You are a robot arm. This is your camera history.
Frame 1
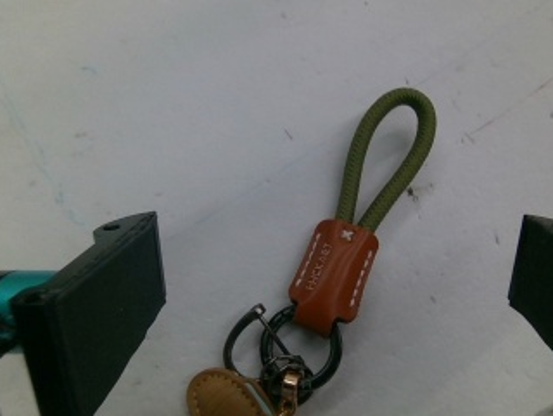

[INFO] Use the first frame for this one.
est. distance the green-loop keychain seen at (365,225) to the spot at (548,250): 0.064m.
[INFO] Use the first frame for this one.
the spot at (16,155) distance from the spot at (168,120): 0.061m.
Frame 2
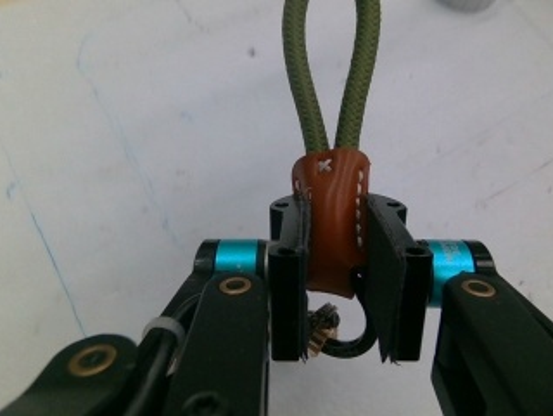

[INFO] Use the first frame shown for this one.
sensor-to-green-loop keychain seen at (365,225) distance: 0.138m.
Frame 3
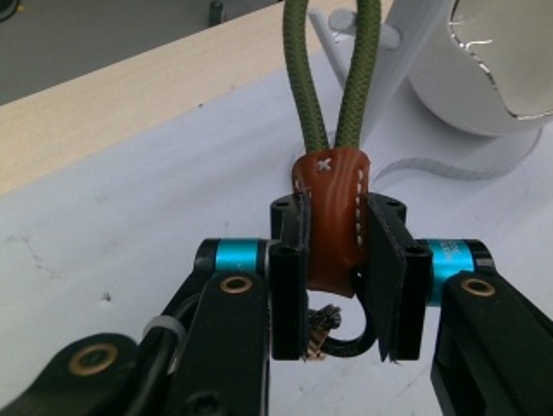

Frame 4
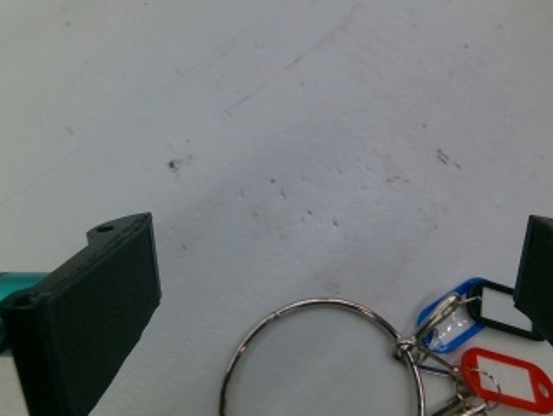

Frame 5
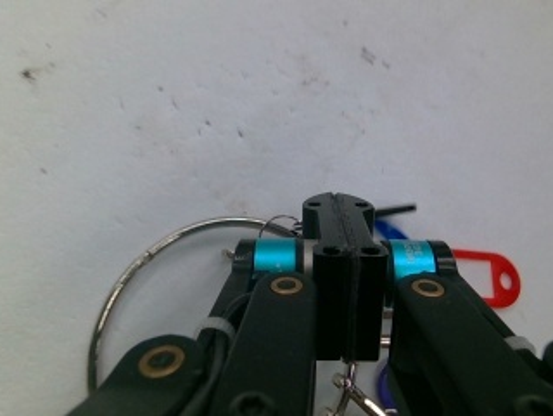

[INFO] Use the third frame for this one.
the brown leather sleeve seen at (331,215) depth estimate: 0.100m.
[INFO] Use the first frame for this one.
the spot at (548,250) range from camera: 0.081m.
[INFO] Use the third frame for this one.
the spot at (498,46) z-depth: 0.284m.
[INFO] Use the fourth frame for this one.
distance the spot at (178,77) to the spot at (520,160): 0.198m.
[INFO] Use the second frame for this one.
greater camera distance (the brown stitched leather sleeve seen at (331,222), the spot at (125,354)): The brown stitched leather sleeve seen at (331,222).
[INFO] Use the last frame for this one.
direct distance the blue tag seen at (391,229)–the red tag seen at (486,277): 0.043m.
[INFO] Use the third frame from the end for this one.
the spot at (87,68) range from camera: 1.041m.
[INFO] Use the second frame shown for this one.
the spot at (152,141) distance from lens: 0.205m.
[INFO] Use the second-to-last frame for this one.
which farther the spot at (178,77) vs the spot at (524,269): The spot at (178,77).
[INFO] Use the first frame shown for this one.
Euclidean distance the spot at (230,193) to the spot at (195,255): 0.028m.
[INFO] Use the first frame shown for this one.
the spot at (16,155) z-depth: 0.156m.
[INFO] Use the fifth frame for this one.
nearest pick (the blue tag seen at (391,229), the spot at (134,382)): The spot at (134,382).
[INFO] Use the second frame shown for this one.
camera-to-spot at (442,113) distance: 0.224m.
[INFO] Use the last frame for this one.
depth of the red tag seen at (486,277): 0.145m.
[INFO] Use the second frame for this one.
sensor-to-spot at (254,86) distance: 0.221m.
